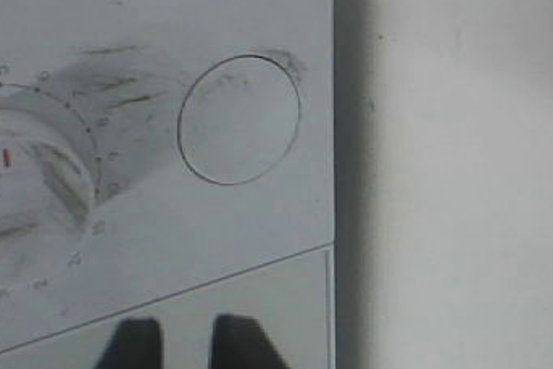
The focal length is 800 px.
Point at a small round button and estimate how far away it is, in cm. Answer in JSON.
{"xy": [241, 110], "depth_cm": 20.7}
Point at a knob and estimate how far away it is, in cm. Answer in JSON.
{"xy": [5, 187], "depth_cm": 17.2}
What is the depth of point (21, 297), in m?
0.20
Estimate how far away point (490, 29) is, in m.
0.18
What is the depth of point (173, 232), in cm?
21.4
